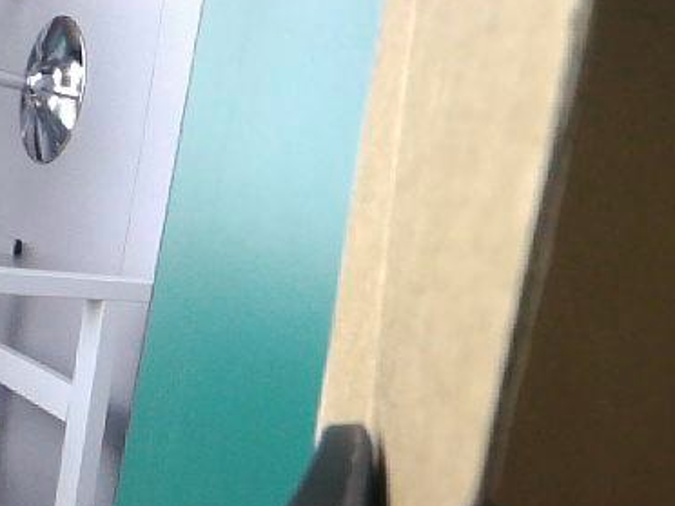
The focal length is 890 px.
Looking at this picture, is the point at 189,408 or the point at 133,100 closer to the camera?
the point at 189,408

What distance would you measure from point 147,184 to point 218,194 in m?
2.12

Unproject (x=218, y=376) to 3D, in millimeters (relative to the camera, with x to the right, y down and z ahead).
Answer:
(-70, 73, 536)

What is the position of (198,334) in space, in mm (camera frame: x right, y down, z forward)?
(-86, 51, 562)

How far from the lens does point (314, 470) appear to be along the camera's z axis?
10.2cm

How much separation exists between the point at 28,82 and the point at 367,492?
3560 millimetres

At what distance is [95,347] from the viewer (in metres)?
2.46

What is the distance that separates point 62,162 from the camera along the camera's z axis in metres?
3.10

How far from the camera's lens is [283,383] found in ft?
1.58

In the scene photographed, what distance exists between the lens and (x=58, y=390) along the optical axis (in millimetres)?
2721

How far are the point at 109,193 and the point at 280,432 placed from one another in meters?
2.43

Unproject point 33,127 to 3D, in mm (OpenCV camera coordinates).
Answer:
(-1096, -454, 3322)

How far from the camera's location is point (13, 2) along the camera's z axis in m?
3.60

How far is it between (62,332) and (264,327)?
2588 mm

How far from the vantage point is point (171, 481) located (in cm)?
56.9

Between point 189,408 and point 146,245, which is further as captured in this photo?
point 146,245

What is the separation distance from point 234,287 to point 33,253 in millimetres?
2854

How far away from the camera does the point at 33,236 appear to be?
322.1cm

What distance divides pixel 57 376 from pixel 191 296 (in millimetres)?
2375

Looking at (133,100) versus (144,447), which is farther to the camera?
(133,100)

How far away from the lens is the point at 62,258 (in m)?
3.02
